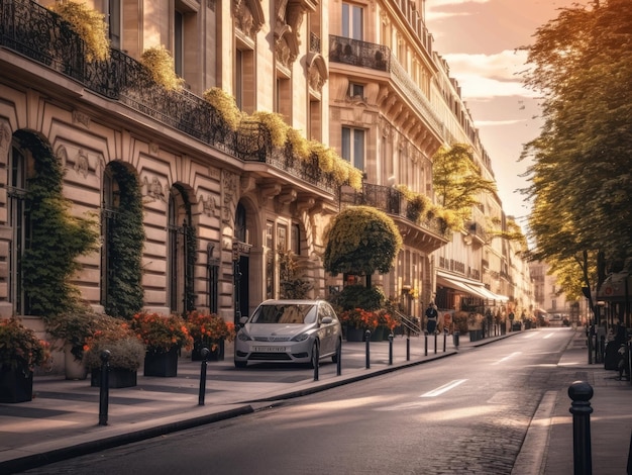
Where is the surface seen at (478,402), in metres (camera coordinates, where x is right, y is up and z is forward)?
(2.51, -2.55, 17.27)

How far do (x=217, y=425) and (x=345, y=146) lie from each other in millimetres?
35890

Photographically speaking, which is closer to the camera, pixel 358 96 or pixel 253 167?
pixel 253 167

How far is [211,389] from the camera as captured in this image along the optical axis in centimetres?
1898

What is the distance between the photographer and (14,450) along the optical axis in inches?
421

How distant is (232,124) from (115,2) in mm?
6128

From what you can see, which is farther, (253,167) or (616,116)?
(253,167)

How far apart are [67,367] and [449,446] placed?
1004 centimetres

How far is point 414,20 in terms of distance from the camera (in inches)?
2475

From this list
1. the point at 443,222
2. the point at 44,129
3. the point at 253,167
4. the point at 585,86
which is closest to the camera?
the point at 44,129

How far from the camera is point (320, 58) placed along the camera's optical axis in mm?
41438

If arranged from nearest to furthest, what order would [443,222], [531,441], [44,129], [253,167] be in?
[531,441]
[44,129]
[253,167]
[443,222]

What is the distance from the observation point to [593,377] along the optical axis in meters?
23.4

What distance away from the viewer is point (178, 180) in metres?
27.4

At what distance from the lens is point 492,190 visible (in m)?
65.6

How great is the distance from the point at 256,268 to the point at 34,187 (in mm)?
13983

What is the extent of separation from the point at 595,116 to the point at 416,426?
41.3 ft

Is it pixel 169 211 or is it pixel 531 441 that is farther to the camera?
pixel 169 211

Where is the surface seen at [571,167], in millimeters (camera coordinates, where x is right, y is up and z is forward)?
(5778, 1584, 25188)

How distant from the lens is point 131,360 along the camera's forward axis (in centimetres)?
1822

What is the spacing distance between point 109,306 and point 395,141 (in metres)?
32.3

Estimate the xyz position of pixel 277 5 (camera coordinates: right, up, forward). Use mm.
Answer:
(-1272, 7581, 36500)

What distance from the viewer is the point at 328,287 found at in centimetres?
4366
